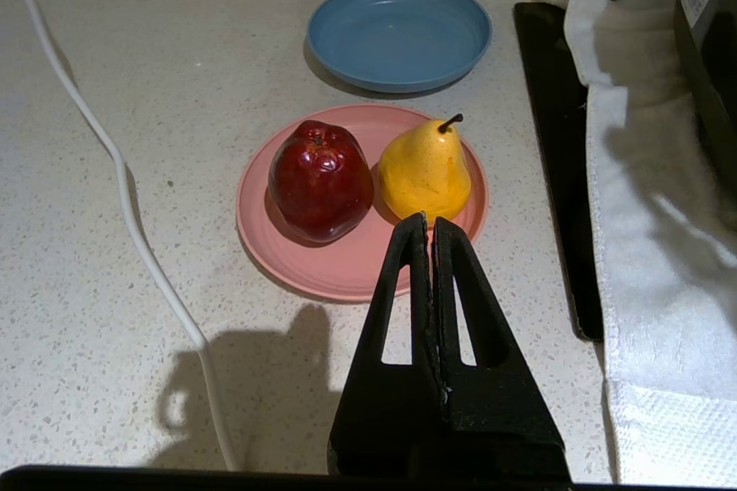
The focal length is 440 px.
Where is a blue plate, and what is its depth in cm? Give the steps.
Pixel: (398, 46)
Edges: (310, 46), (487, 46)
Apparent span = 487 - 310 = 177 px
Real span ≈ 17.3 cm
Distance = focal length · real span / apparent span = 440 · 17.3 / 177 = 43.0 cm
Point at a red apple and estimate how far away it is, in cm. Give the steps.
Pixel: (320, 183)
Edges: (293, 132), (349, 230)
Apparent span = √((349 - 293)² + (230 - 132)²) = 113 px
Real span ≈ 7.2 cm
Distance = focal length · real span / apparent span = 440 · 7.2 / 113 = 28.0 cm
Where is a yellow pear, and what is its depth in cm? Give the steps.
Pixel: (423, 168)
Edges: (378, 178), (466, 167)
Apparent span = √((466 - 378)² + (178 - 167)²) = 89 px
Real span ≈ 5.9 cm
Distance = focal length · real span / apparent span = 440 · 5.9 / 89 = 29.2 cm
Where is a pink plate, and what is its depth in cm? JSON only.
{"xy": [332, 270], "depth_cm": 30.1}
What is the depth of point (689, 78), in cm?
34.5
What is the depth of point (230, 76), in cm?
42.0
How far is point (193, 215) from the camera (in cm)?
33.0
